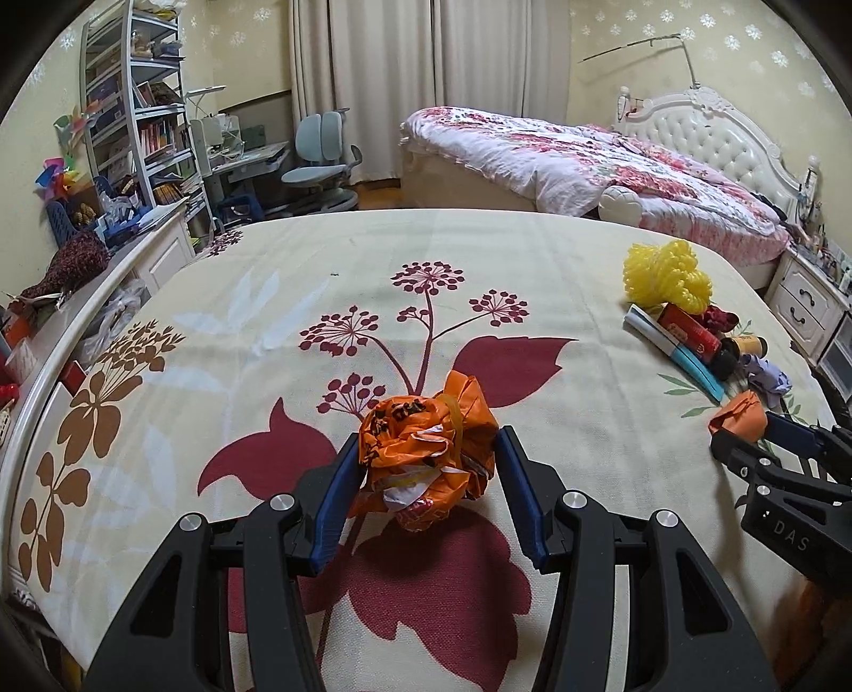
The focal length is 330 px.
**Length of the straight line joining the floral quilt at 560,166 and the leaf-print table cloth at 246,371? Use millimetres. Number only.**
732

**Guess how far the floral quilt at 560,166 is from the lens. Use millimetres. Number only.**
601

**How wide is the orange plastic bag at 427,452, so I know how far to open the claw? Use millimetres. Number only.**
49

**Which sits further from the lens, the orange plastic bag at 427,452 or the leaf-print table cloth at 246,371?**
leaf-print table cloth

